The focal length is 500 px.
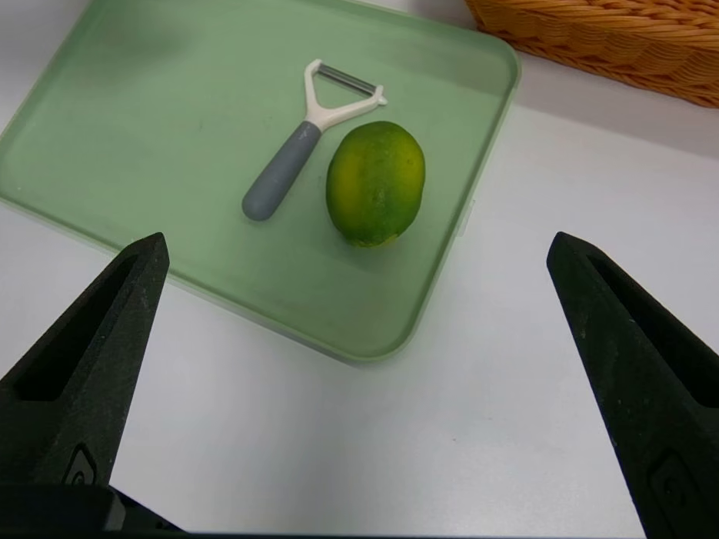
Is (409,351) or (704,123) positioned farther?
(704,123)

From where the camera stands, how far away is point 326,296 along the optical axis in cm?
34.9

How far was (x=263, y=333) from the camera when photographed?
1.133ft

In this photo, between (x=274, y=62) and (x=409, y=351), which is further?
(x=274, y=62)

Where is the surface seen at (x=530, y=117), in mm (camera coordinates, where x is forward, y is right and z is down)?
(382, 126, -113)

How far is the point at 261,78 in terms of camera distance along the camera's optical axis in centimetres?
40.7

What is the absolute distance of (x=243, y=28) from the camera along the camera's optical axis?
424 mm

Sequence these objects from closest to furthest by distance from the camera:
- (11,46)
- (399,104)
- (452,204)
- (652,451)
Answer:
1. (652,451)
2. (452,204)
3. (399,104)
4. (11,46)

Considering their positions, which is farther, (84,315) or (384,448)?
(384,448)

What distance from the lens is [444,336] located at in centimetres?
33.7

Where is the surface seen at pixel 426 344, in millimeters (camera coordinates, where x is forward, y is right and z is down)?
(336, 44, 50)

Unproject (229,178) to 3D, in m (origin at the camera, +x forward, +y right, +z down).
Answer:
(0.381, -0.101, -0.071)

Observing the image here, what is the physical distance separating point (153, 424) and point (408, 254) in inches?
8.33

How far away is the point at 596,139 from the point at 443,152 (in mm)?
108

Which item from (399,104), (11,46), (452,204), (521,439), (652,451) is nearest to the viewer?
(652,451)

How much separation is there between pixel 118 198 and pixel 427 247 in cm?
24.6

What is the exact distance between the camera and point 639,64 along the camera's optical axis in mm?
358

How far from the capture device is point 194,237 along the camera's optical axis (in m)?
0.369

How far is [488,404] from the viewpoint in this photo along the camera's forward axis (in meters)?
0.323

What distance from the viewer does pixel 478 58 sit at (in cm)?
39.8

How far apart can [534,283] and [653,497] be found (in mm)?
274

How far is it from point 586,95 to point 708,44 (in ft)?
0.306
